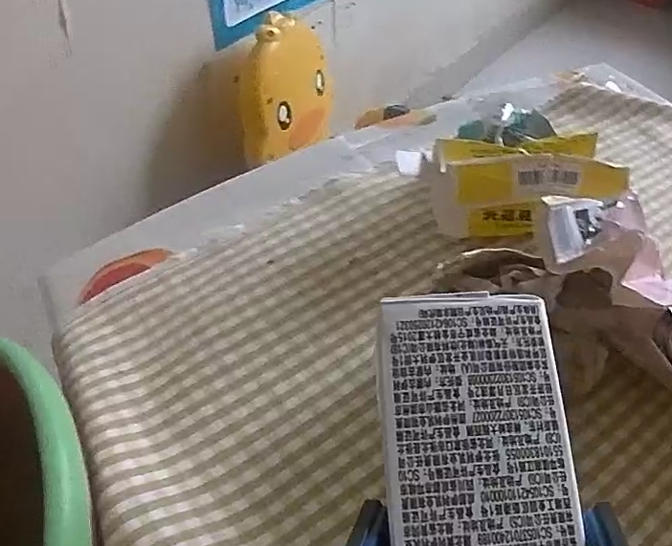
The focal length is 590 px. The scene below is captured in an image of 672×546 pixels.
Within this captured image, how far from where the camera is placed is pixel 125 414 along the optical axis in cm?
26.9

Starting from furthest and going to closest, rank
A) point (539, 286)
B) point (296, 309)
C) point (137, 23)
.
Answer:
point (137, 23) → point (296, 309) → point (539, 286)

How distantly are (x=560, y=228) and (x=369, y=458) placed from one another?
0.128 meters

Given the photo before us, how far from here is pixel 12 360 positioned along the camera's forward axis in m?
0.255

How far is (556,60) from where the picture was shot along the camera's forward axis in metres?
1.532

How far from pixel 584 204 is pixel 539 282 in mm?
46

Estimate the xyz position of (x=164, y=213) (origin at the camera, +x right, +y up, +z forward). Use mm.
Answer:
(-117, 42, 384)

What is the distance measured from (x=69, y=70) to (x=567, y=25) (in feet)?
5.568

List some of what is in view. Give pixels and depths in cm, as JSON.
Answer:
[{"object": "yellow duck toy", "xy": [286, 90], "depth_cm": 72.0}, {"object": "silver milk carton", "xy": [487, 496], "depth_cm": 10.3}, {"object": "striped table", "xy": [219, 420], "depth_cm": 26.9}, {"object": "yellow box", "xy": [516, 185], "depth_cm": 31.7}]

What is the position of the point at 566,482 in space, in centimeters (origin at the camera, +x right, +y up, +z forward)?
(4.4, -4.0, 10.2)

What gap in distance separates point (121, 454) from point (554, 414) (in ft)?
0.674

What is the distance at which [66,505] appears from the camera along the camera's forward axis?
0.208m

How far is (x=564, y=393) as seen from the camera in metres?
0.249

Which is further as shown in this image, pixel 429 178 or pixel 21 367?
pixel 429 178

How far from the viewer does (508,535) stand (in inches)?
3.86

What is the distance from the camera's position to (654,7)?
78.09 inches

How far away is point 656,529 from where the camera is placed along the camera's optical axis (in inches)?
8.30

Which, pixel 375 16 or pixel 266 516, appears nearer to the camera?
pixel 266 516
